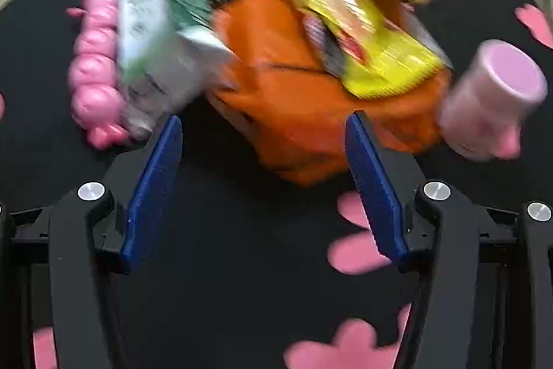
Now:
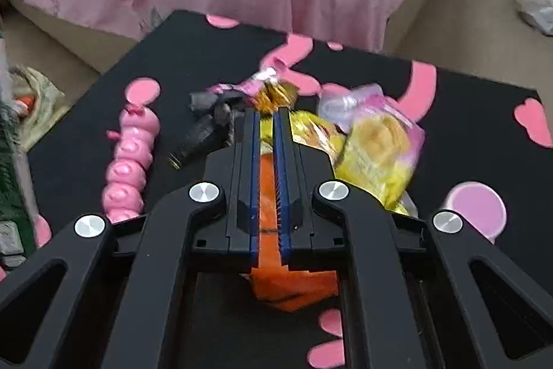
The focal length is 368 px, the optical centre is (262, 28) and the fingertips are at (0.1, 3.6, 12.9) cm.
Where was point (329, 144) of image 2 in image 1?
out of view
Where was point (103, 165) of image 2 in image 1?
[72, 36]
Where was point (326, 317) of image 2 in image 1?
[345, 200]
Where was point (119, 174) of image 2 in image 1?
[91, 43]
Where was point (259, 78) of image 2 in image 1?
out of view
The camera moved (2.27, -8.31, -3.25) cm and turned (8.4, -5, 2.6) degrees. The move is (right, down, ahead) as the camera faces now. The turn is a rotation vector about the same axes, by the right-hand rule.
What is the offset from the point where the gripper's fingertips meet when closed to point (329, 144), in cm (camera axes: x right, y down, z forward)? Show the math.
Same point in image 1: out of view, so can't triangulate
Estimated depth ≈ 26.7 cm
Right of the camera ≈ 5.1 cm
Down from the camera ≈ 8.8 cm
From the fingertips = (right, down, depth) − fingertips = (5.1, 8.8, 26.7) − (0.1, 3.6, 12.9) = (5.0, 5.2, 13.8) cm
If I closed now, would that point be between the fingertips? no
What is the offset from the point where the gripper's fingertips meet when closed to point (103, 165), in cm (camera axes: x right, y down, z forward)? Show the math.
Same point in image 1: (72, 36)
Lens distortion: too large to triangulate
Estimated depth ≈ 30.4 cm
Right of the camera ≈ -14.9 cm
Down from the camera ≈ 12.8 cm
From the fingertips = (right, down, depth) − fingertips = (-14.9, 12.8, 30.4) − (0.1, 3.6, 12.9) = (-15.0, 9.2, 17.5) cm
If I closed now, would that point be between the fingertips? no
